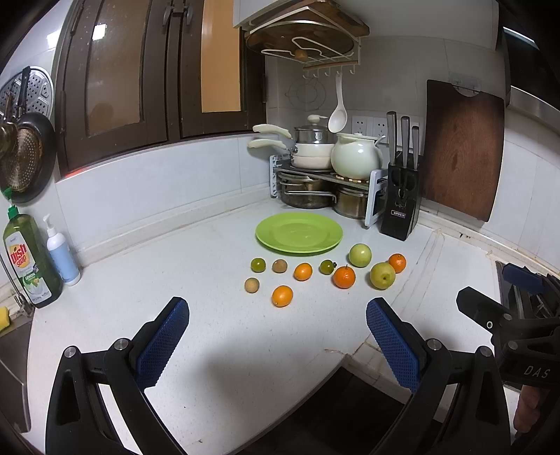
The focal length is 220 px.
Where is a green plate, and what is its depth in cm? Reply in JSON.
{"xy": [299, 232], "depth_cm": 57.0}
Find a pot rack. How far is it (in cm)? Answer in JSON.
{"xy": [377, 197], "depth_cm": 57.4}
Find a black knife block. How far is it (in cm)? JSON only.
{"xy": [401, 209], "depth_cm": 50.6}
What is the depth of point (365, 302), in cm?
34.2
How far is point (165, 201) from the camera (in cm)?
57.6
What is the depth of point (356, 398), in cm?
21.4
